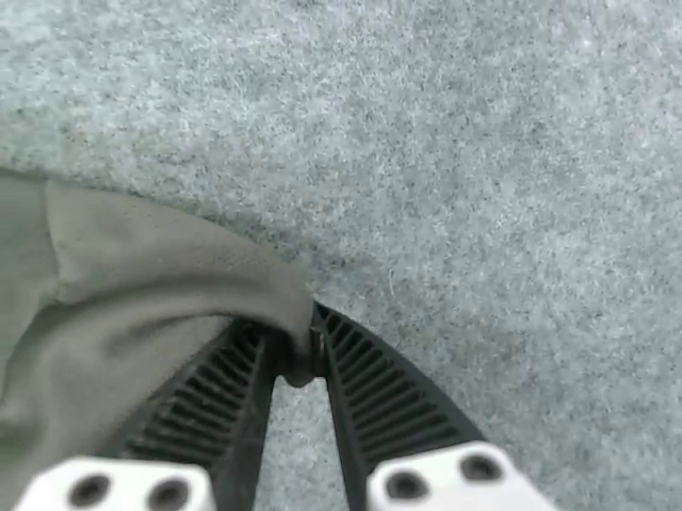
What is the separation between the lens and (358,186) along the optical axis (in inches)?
6.03

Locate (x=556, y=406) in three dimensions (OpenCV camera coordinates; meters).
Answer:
(0.072, 0.051, 0.158)

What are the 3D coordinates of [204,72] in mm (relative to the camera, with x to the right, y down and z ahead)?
(-40, -54, 149)

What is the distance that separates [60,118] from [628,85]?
0.18 meters

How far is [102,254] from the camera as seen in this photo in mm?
135

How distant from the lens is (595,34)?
0.16 meters

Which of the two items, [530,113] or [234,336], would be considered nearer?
[234,336]

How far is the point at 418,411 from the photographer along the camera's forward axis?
3.65 inches

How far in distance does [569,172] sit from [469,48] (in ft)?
0.17

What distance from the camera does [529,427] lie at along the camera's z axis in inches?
6.18

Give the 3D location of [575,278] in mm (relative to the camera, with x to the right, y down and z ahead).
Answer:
(79, 10, 159)

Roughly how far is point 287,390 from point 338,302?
0.03 metres

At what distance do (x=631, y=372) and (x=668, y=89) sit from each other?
0.311ft

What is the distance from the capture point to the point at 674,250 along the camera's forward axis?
16.2cm

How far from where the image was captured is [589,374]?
0.16 metres

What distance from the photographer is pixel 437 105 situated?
0.16 metres

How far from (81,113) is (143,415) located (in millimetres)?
101

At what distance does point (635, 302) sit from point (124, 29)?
0.18m

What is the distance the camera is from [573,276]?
159 mm

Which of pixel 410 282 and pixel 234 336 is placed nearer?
pixel 234 336

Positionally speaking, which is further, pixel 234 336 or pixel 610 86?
pixel 610 86
